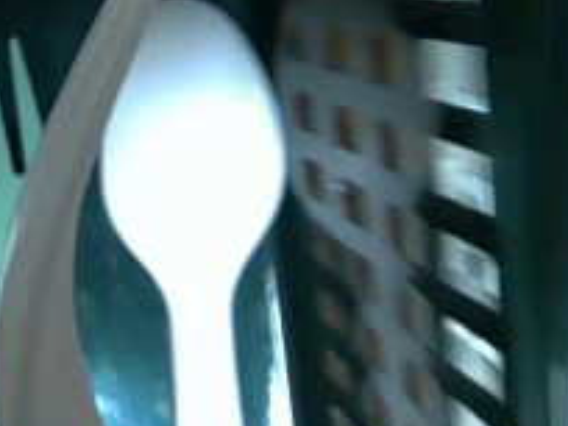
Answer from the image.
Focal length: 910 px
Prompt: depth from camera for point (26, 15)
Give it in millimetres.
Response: approximately 153 millimetres

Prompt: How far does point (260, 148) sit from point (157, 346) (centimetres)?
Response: approximately 4 centimetres

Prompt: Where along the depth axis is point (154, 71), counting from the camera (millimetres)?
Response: approximately 155 millimetres

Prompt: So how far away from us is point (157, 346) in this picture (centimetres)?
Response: approximately 18 centimetres

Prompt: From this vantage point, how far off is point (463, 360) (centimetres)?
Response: approximately 13 centimetres

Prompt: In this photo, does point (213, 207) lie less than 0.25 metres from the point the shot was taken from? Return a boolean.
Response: true

